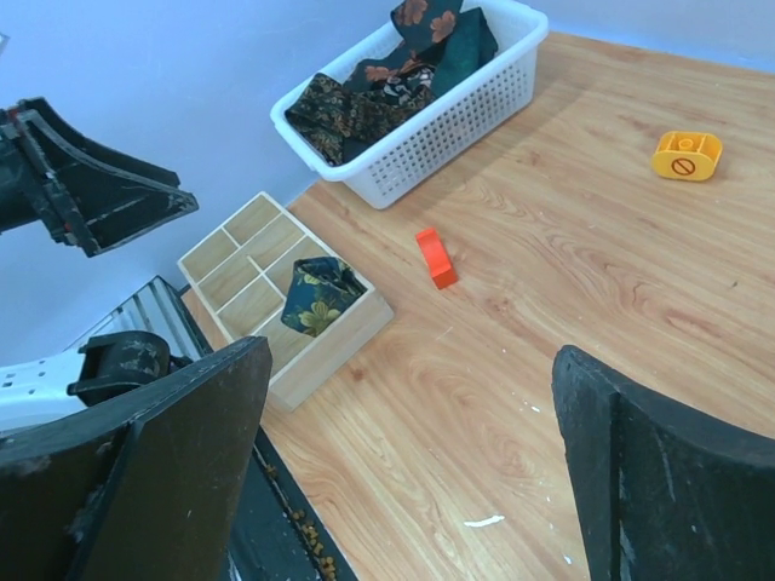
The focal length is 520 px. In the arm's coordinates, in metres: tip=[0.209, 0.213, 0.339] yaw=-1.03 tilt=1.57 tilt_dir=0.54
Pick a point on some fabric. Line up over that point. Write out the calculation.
Fabric: at (325, 291)
Spot straight below the gripper: (569, 572)
Offset right in the image ≈ -0.193 m
Offset up in the image ≈ 0.257 m
Image right, in the arm's axes = (cos(yaw), sin(yaw)) = (cos(-1.03), sin(-1.03)) = (0.515, -0.857)
Image up, in the arm's axes = (-sin(yaw), cos(yaw)) = (0.857, 0.515)
Move = offset right * image right + offset up * image up = -0.193 * (0.515, -0.857) + 0.257 * (0.857, 0.515) = (0.121, 0.298) m
Target = tip + move = (0.209, 0.213) + (0.121, 0.298) = (0.330, 0.511) m
Distance to move = sqrt(0.121^2 + 0.298^2) = 0.322 m
Lined up before moving (within 0.02 m)? 0.322 >= 0.02, so no
